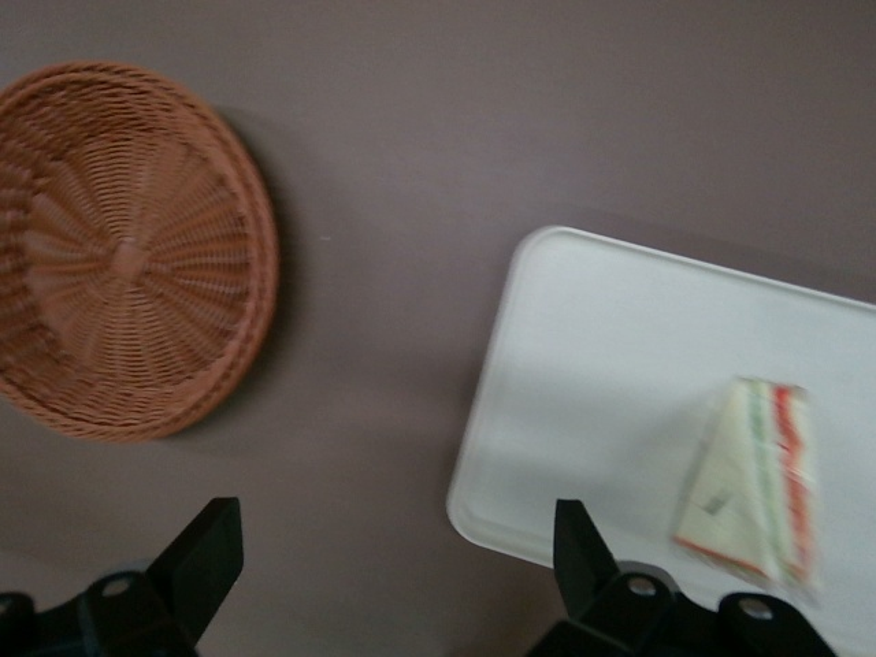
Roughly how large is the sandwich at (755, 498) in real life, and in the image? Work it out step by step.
Physical size ≈ 15.2 cm
Endpoints: (740, 574), (778, 385)
Apparent size = √((778 - 740)² + (574 - 385)²) = 193 px
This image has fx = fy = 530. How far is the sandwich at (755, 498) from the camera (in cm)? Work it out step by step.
Distance = focal length · physical size / apparent size = 530 · 15.2 / 193 = 41.7 cm
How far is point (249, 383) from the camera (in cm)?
45.6
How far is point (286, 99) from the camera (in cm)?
42.3
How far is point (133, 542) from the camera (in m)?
0.49
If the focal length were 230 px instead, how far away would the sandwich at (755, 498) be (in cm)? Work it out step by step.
Distance = focal length · physical size / apparent size = 230 · 15.2 / 193 = 18.1 cm
